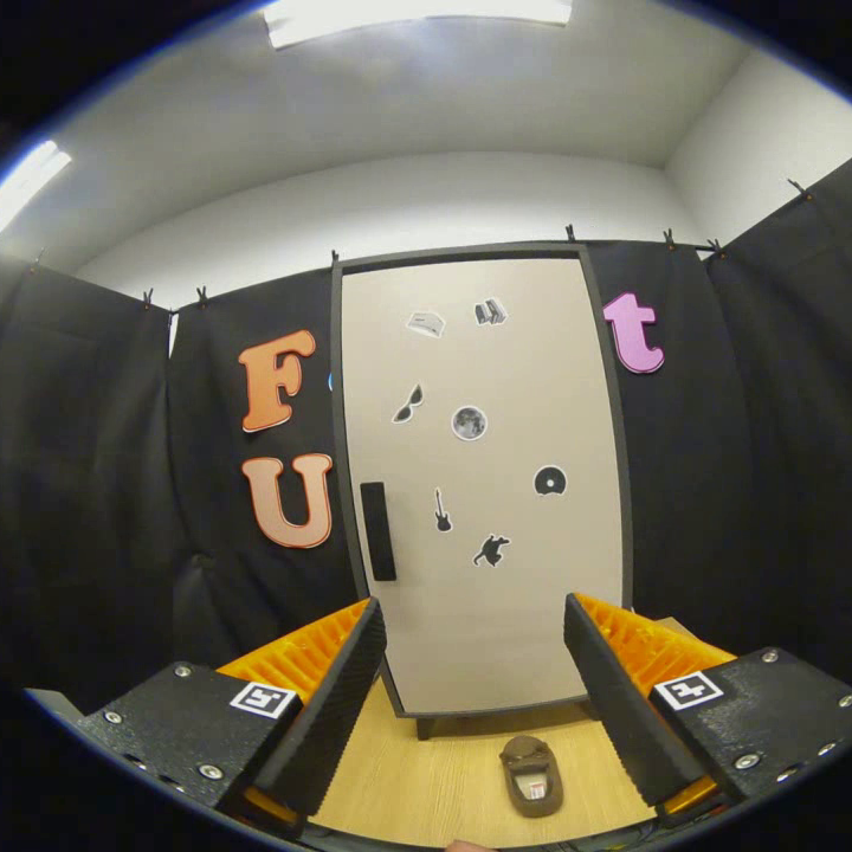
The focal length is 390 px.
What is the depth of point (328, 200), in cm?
134.2
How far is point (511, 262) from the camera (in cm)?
48.8
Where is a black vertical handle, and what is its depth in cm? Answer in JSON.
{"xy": [376, 530], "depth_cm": 44.6}
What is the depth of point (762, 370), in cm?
89.3
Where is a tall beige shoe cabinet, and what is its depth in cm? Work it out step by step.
Pixel: (486, 485)
Endpoints: (351, 491), (627, 467)
Apparent size = sqrt((627 - 351)^2 + (491 - 467)^2) = 277 px
Physical size ≈ 34.9 cm
Distance = focal length * physical size / apparent size = 390 * 34.9 / 277 = 49.1 cm
